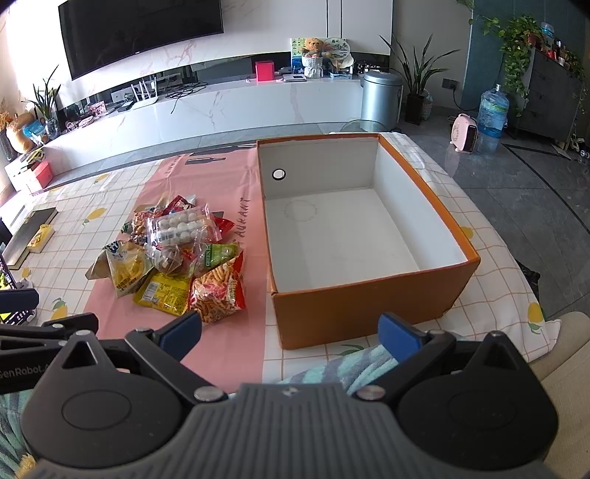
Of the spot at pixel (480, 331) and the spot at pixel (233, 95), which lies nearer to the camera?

the spot at pixel (480, 331)

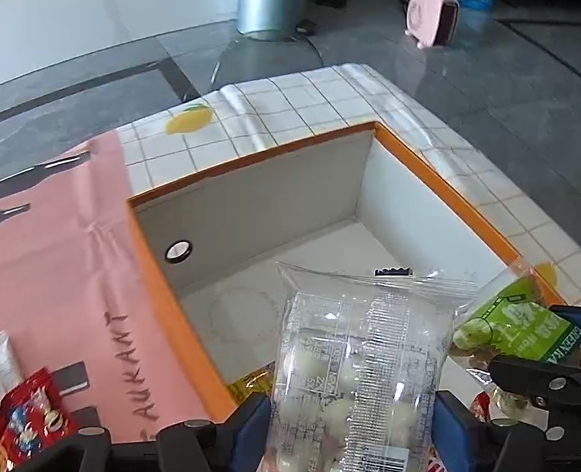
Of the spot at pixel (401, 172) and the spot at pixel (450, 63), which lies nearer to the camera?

the spot at pixel (401, 172)

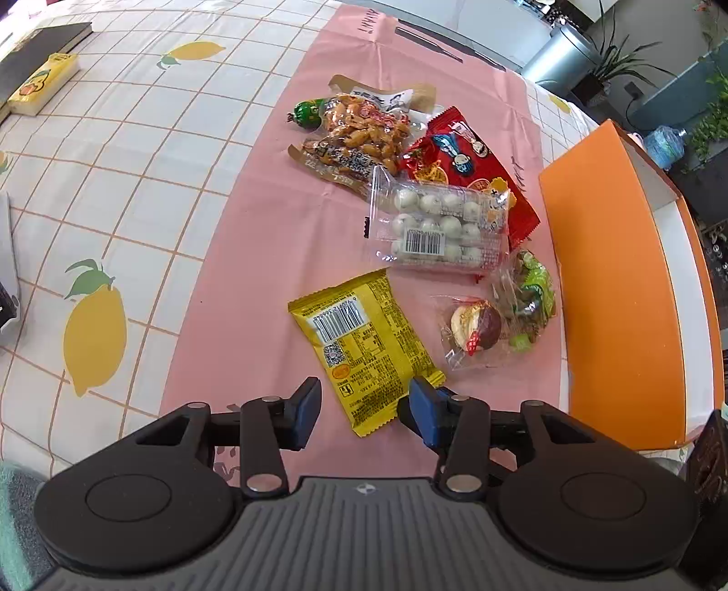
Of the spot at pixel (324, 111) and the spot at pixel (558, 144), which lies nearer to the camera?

the spot at pixel (324, 111)

